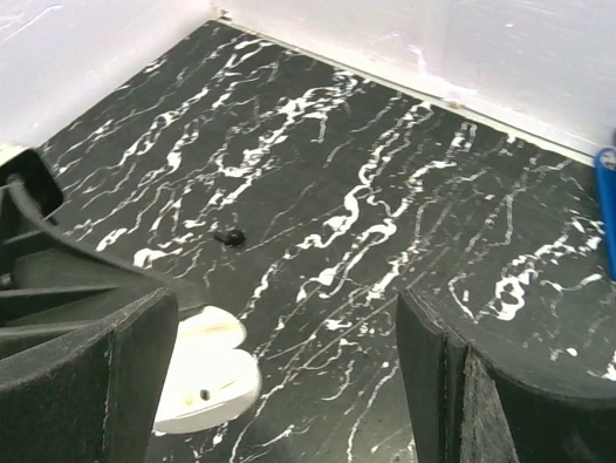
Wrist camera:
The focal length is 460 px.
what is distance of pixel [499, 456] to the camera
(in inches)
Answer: 2.8in
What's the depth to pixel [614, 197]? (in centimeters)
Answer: 42.2cm
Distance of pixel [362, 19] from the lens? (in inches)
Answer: 22.5in
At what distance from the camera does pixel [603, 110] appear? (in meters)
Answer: 0.452m
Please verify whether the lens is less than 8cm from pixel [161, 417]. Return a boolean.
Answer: False
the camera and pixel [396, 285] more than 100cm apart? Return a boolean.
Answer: False
